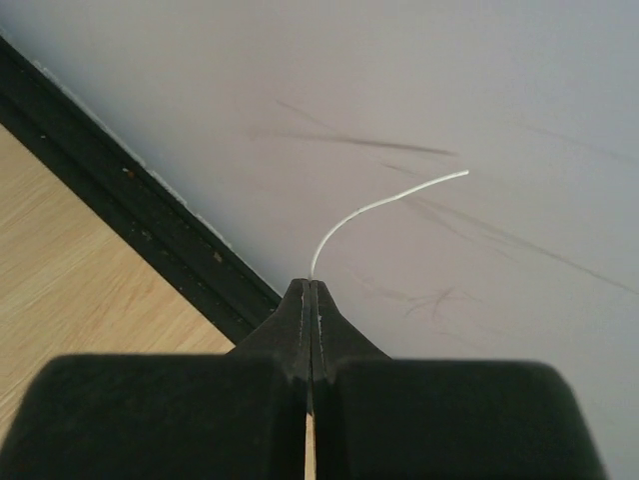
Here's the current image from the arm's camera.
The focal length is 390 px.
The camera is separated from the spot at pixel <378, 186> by 19 cm.
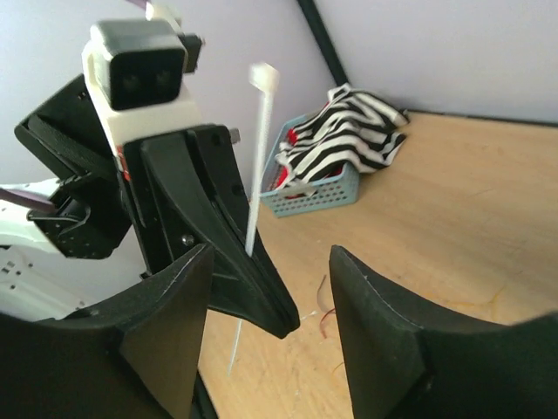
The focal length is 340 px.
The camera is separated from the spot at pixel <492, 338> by 4 cm.
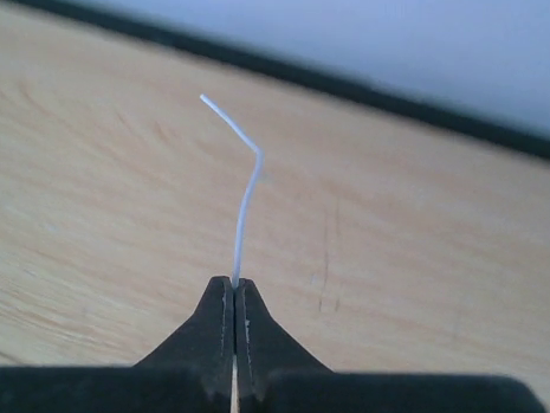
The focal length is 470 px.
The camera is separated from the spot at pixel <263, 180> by 37 cm.
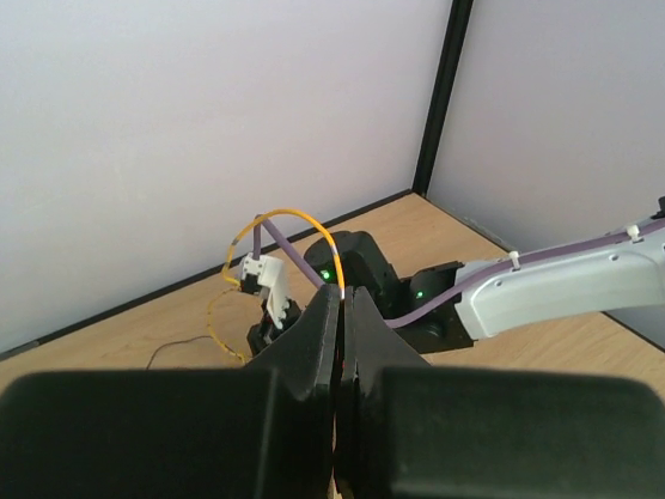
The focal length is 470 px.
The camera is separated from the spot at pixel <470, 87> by 95 cm.
